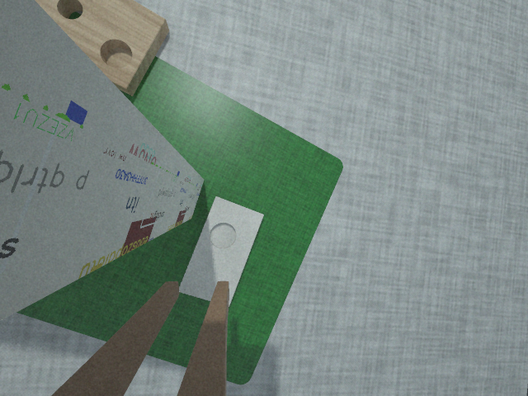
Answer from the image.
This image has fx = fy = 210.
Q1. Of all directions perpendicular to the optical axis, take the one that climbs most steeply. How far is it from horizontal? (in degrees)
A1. 11 deg

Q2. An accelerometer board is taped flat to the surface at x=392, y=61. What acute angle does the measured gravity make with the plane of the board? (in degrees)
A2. 90 deg

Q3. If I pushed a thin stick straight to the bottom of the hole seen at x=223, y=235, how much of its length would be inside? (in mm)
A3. 5 mm

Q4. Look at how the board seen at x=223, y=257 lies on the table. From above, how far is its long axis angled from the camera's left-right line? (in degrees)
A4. 69 deg

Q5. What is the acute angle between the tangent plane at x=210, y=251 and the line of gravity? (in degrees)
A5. 89 deg

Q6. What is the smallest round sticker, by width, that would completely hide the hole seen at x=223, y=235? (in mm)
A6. 23 mm

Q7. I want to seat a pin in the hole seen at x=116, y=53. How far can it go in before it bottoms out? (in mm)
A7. 9 mm

